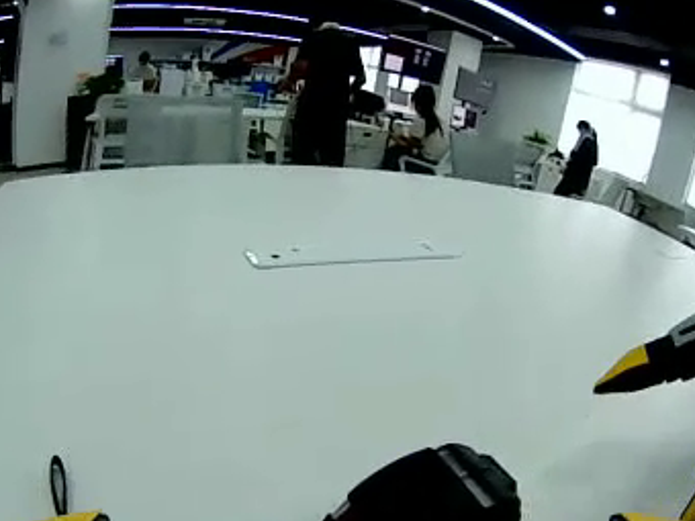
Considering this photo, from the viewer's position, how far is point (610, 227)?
4.249 ft

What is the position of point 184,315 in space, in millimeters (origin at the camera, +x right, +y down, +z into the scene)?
(-145, 45, 363)

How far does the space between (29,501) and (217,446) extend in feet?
0.403

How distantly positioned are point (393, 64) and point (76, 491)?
12.915 ft

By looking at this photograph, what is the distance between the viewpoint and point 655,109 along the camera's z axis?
4719 millimetres

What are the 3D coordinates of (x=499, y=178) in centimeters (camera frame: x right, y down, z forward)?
(63.3, -36.0, 172.5)

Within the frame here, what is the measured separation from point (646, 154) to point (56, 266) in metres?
6.536

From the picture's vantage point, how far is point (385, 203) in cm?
85.7

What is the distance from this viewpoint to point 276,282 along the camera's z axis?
17.78 inches

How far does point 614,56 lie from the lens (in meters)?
5.073

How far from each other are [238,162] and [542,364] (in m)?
1.407

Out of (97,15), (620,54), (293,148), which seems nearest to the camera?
(293,148)

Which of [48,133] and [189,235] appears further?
[48,133]

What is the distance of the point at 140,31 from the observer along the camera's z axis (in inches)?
217.36

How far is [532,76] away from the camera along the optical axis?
629.6cm

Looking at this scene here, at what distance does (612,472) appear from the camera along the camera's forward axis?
0.243 metres

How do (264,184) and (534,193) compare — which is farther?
(534,193)

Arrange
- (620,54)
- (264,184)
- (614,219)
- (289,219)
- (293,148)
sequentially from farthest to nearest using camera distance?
(620,54) > (293,148) > (614,219) > (264,184) > (289,219)

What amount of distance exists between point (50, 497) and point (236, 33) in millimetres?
7101

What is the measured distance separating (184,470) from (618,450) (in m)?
0.314

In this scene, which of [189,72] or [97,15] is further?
[189,72]

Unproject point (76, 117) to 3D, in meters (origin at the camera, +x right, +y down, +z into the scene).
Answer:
(-3.010, -1.703, 3.955)

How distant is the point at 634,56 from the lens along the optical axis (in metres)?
4.698
